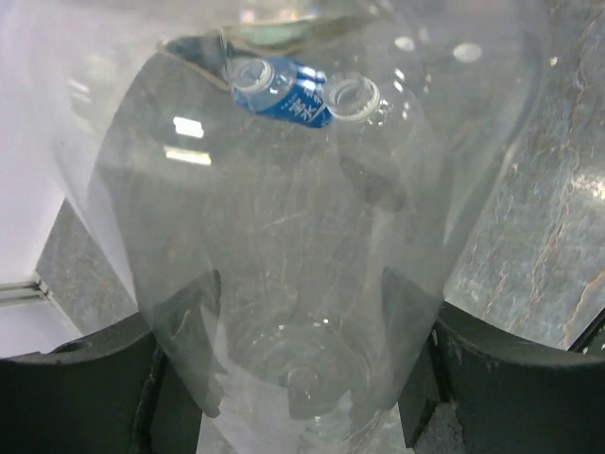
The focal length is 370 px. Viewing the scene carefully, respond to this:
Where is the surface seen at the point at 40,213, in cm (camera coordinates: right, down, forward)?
(-47.8, -2.8, 65.4)

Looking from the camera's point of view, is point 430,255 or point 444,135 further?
point 430,255

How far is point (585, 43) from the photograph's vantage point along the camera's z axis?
322 millimetres

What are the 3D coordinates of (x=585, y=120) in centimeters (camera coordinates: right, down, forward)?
(24.2, -9.5, 32.0)

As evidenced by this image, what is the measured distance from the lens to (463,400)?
76 millimetres

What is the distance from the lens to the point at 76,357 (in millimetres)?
61

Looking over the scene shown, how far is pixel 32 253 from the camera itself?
2.250 feet

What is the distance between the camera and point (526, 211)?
337 millimetres

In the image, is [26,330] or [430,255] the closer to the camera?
[430,255]

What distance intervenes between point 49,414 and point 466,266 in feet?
1.186

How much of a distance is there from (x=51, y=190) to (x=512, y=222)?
0.712 metres

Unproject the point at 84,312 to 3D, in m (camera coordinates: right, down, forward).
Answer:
(-0.376, 0.140, 0.617)

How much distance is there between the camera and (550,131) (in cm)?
33.1

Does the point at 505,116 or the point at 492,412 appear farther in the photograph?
the point at 505,116

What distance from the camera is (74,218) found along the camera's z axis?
0.638 metres

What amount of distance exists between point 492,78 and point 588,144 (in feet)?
0.330

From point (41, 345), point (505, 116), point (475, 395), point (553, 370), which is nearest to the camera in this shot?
point (553, 370)

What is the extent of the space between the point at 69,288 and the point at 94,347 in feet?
2.230

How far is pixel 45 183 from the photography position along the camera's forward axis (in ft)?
2.075

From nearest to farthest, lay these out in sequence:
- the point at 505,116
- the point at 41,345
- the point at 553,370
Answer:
the point at 553,370, the point at 505,116, the point at 41,345

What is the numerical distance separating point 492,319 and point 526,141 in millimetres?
168

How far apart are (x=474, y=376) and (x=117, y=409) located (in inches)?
2.67

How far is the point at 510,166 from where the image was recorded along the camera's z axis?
13.53 inches
